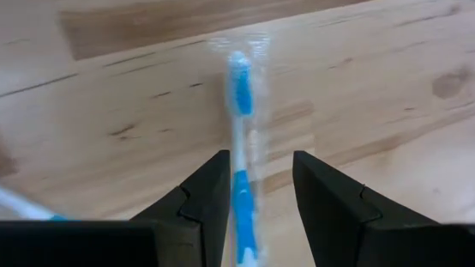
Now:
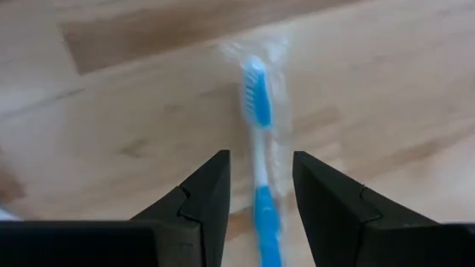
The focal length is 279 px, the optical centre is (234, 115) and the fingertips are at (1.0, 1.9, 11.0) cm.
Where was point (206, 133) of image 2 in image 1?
[190, 120]
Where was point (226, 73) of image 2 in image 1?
[212, 66]
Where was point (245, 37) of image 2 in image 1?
[231, 34]
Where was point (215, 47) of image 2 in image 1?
[203, 42]
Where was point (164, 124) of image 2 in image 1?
[152, 110]
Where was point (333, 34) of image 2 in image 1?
[311, 36]
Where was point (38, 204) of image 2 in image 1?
[29, 179]
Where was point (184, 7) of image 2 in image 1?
[176, 3]
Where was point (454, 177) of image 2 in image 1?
[411, 169]
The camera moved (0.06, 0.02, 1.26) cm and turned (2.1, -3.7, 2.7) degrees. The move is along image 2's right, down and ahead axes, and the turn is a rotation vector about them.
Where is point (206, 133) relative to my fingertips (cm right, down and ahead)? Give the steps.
In image 1: (190, 120)
Lens distortion: small
Without the rotation = (190, 120) rotated by (-2.1, 3.7, -2.7) degrees = (209, 132)
Parallax in x = 209 - 206 = 3 px, too small to triangulate
Depth by eye ≈ 13.3 cm
Right of the camera = (x - centre x) · depth / focal length = (206 - 234) · 13.3 / 279 = -1.3 cm
Down from the camera = (y - centre y) · depth / focal length = (133 - 115) · 13.3 / 279 = 0.9 cm
Offset = (right, down, depth) - fingertips = (-1.3, 0.9, 13.3) - (1.0, 1.9, 11.0) = (-2.3, -1.0, 2.3) cm
Between the fingers? no
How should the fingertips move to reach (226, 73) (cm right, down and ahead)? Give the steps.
In image 1: (212, 66)
Lens distortion: small
Without the rotation = (212, 66) rotated by (-2.1, 3.7, -2.7) degrees = (228, 77)
Parallax in y = 77 - 73 = 4 px, too small to triangulate
Depth by eye ≈ 12.8 cm
Right of the camera = (x - centre x) · depth / focal length = (226 - 234) · 12.8 / 279 = -0.4 cm
Down from the camera = (y - centre y) · depth / focal length = (73 - 115) · 12.8 / 279 = -1.9 cm
Offset = (right, down, depth) - fingertips = (-0.4, -1.9, 12.8) - (1.0, 1.9, 11.0) = (-1.4, -3.8, 1.8) cm
Between the fingers? no
